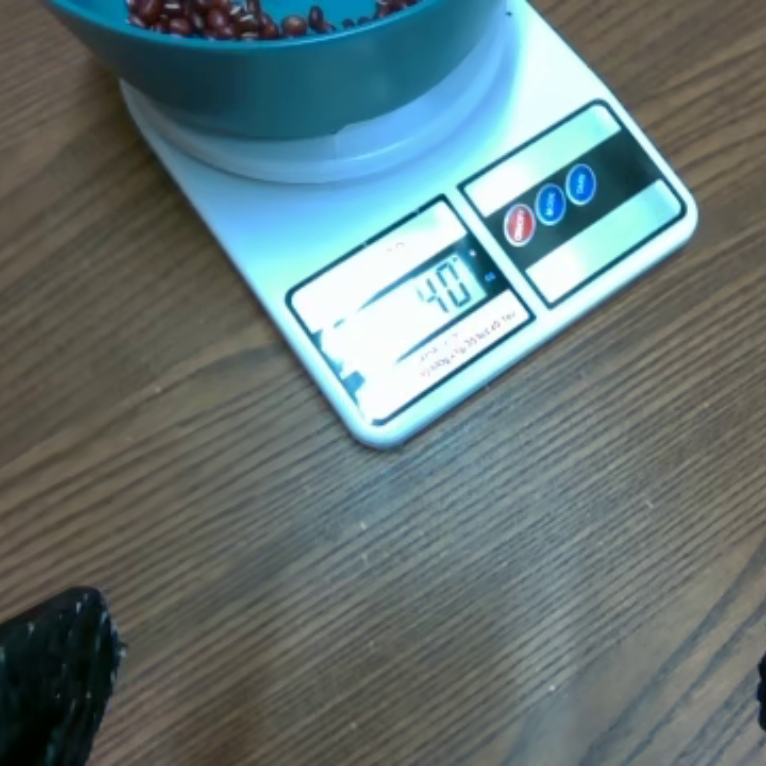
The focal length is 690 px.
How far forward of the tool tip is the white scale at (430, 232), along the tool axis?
About 17.1 centimeters.
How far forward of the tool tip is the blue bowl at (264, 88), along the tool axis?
About 12.8 centimeters.
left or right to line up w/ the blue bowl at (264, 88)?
Left.
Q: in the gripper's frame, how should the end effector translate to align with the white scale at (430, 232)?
0.8 centimeters left and 1.3 centimeters up.
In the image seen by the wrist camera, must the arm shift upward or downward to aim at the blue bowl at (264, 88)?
Up.
